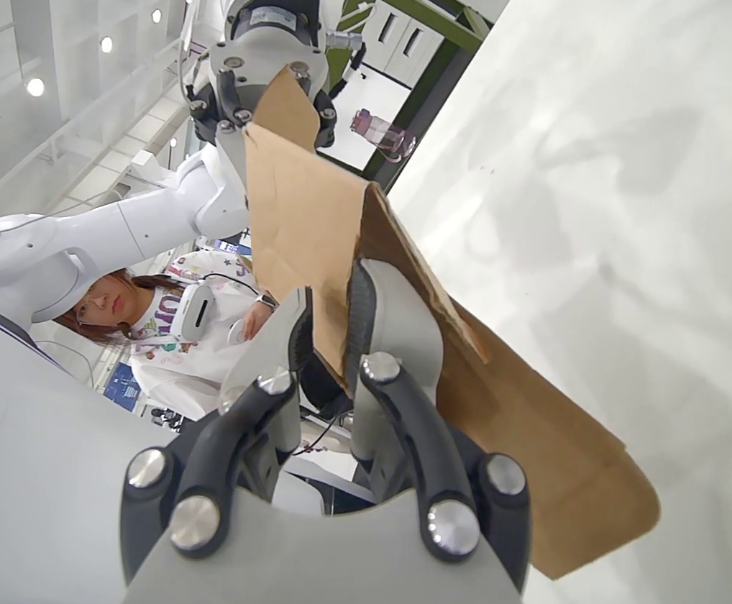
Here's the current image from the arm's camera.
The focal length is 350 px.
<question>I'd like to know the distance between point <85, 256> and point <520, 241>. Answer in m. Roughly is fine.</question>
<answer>0.53 meters</answer>
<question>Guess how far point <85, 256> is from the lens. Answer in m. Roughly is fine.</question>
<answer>0.42 meters</answer>
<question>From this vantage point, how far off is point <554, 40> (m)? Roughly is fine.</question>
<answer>0.30 meters</answer>
